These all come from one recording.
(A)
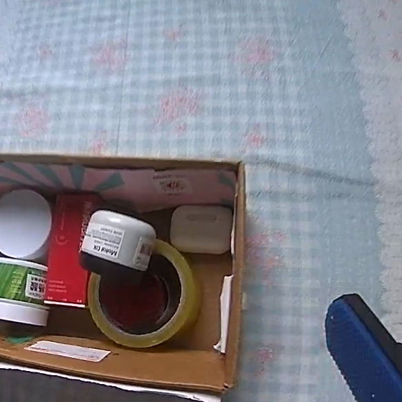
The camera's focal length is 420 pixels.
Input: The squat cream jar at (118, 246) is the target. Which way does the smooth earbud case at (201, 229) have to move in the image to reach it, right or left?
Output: Left
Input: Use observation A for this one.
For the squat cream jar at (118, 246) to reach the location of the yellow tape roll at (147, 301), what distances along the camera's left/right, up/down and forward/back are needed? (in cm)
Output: Right by 2.2 centimeters, then down by 5.2 centimeters, then forward by 2.9 centimeters
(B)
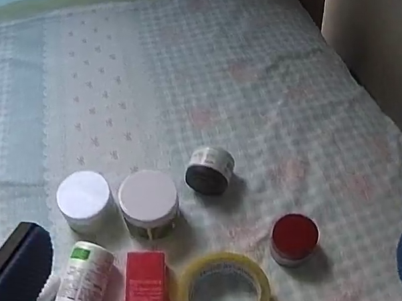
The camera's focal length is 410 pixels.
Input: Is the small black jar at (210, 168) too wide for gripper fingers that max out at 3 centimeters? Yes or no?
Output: Yes
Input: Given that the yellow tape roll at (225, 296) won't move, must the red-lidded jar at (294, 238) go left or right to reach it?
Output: Left
